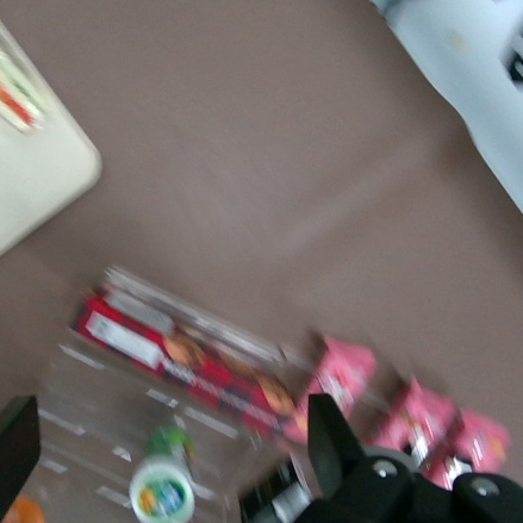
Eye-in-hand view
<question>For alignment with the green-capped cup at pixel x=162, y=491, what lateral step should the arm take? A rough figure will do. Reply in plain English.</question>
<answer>Roughly 30 millimeters to the left.</answer>
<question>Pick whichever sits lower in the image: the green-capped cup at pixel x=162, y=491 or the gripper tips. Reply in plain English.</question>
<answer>The green-capped cup at pixel x=162, y=491 is lower in the image.</answer>
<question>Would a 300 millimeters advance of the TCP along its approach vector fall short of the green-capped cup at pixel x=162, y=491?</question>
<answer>No</answer>
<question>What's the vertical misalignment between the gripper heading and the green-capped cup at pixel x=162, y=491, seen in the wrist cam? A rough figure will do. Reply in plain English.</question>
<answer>Roughly 195 millimeters down.</answer>
